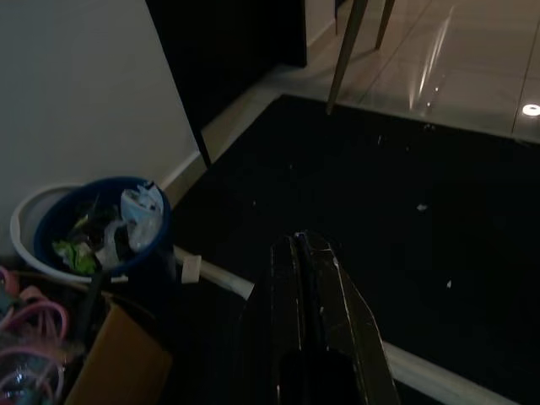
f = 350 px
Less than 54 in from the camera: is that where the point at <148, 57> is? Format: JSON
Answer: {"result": true}
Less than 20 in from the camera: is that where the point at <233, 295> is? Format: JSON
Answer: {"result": false}
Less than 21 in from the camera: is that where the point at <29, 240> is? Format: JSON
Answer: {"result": false}
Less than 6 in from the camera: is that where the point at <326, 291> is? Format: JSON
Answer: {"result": true}
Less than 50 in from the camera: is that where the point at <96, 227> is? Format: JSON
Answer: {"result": true}
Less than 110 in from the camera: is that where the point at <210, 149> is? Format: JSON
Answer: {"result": true}
